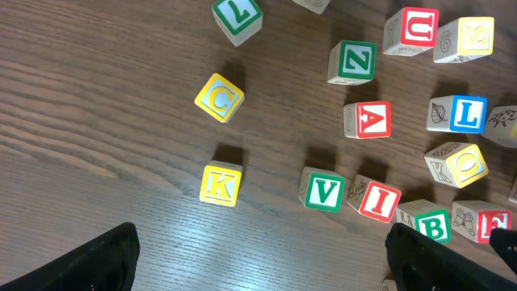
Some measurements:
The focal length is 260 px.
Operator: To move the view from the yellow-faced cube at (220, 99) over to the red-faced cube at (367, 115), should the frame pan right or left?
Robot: right
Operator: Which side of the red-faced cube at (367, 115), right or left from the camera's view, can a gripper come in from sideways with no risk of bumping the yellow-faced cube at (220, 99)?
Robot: right
